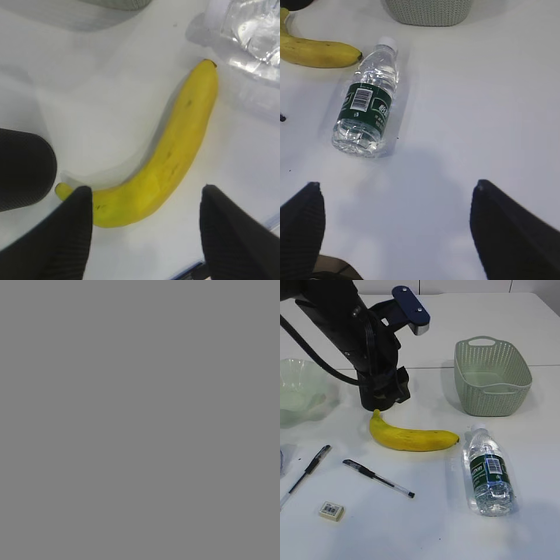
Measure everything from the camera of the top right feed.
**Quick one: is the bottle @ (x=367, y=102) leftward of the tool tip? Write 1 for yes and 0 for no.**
1

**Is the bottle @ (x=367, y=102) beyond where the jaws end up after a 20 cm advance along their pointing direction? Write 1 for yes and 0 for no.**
1

